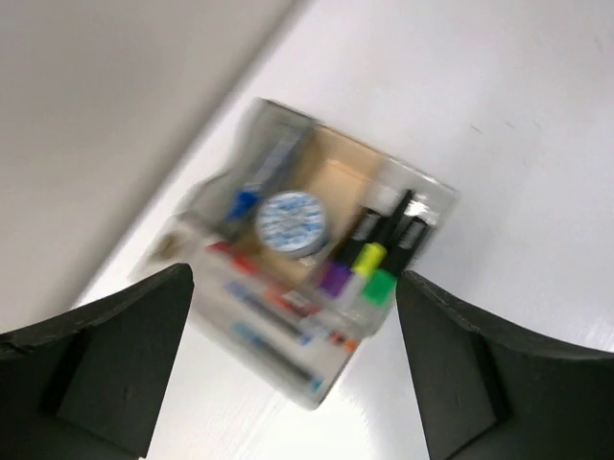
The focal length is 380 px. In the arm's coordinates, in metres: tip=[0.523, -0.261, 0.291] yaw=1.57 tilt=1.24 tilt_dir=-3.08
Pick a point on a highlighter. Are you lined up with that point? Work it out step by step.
Highlighter: pixel (371, 254)
Going straight down, the gripper lands at: (349, 335)
Offset right in the image: about 0.028 m
Offset up in the image: about 0.079 m
Image right, in the arm's axes = (cos(yaw), sin(yaw)) = (cos(1.57), sin(1.57)) = (0.001, 1.000)
Image up, in the arm's axes = (-sin(yaw), cos(yaw)) = (-1.000, 0.001)
Move = offset right * image right + offset up * image up = 0.028 * (0.001, 1.000) + 0.079 * (-1.000, 0.001) = (-0.079, 0.028) m
Target = tip + move = (0.523, -0.261) + (-0.079, 0.028) = (0.444, -0.233) m
Distance to move = sqrt((-0.079)^2 + 0.028^2) = 0.084 m
Lined up (within 0.02 m)? 0.084 >= 0.02, so no
